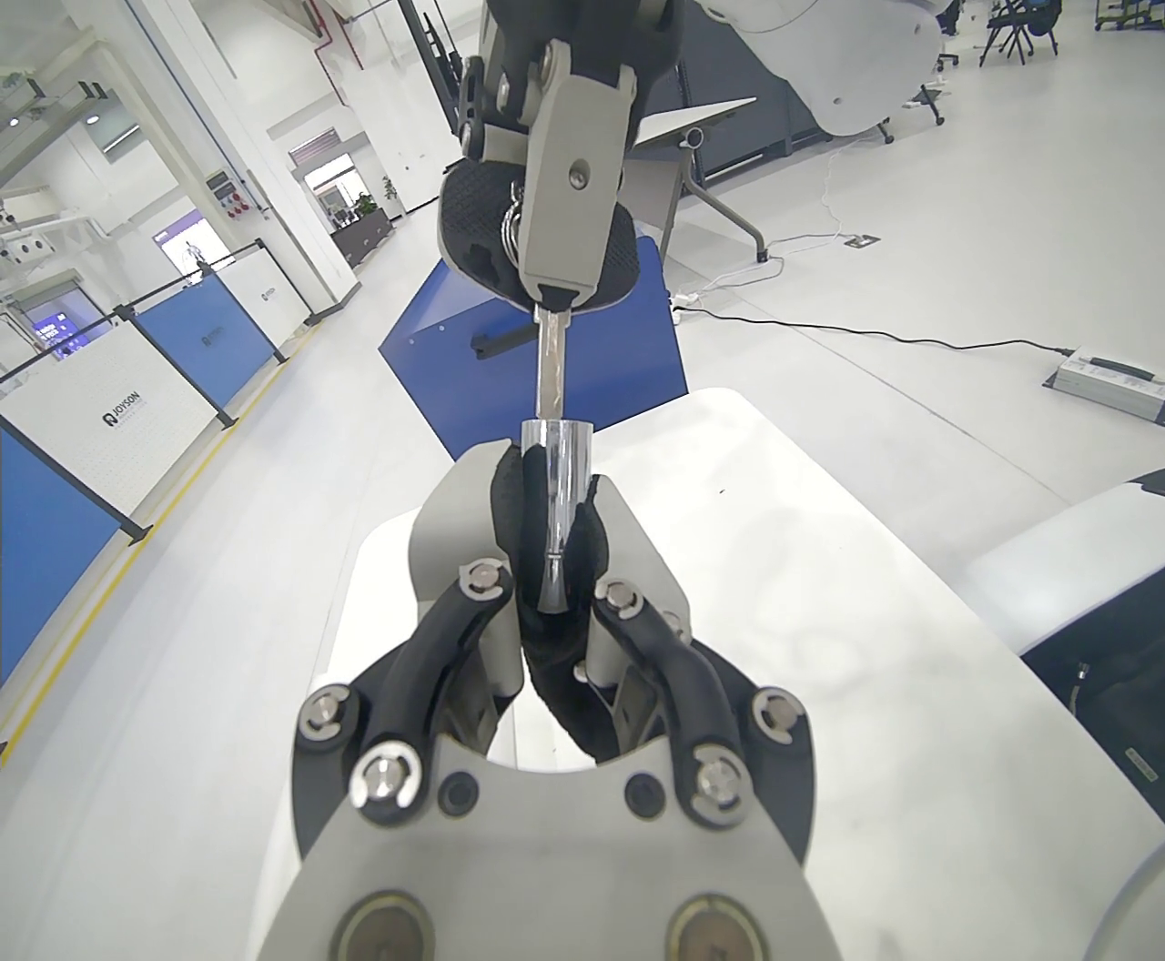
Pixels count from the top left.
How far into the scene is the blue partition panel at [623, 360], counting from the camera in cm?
64.0 centimetres
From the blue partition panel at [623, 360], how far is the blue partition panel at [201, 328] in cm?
488.4 centimetres
